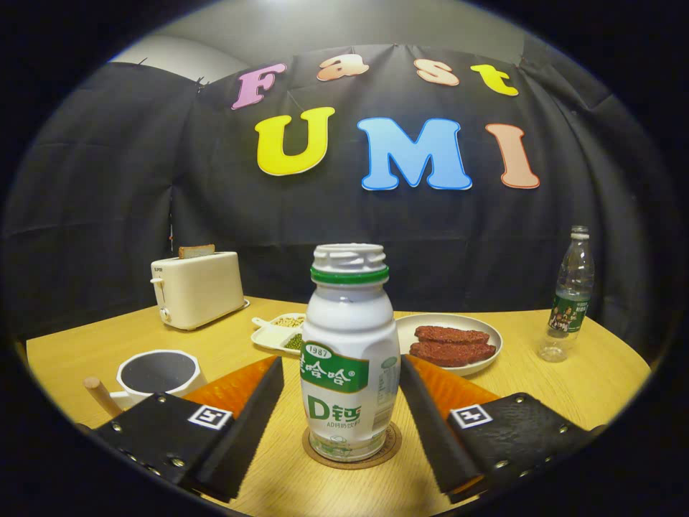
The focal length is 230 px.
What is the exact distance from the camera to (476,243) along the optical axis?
27.89 inches

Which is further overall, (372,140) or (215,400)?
(372,140)

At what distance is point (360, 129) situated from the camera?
2.500 ft

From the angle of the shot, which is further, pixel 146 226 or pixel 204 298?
pixel 146 226

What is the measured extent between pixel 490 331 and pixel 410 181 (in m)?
0.60

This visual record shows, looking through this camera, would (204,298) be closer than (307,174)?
Yes

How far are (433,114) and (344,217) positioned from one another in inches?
22.76

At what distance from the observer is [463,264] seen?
28.78 inches

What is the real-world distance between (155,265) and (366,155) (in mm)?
787

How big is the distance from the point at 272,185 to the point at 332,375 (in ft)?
3.16

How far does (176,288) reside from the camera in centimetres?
47.8

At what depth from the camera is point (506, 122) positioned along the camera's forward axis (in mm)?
592

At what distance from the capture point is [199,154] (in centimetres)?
104.1

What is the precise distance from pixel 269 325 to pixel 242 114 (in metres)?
1.22

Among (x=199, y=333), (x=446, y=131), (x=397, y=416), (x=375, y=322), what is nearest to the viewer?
(x=375, y=322)

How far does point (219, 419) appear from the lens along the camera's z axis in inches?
2.36

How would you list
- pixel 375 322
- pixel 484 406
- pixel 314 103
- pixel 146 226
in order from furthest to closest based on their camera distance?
pixel 146 226 → pixel 314 103 → pixel 375 322 → pixel 484 406

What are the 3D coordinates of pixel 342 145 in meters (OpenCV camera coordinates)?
(-0.007, -0.488, 0.792)

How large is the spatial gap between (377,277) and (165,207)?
1483 millimetres

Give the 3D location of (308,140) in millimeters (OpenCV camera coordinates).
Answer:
(-147, -555, 843)

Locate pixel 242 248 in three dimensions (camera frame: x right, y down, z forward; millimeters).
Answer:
(-460, -58, 999)

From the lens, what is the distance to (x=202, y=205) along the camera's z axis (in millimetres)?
1054

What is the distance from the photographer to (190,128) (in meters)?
1.04
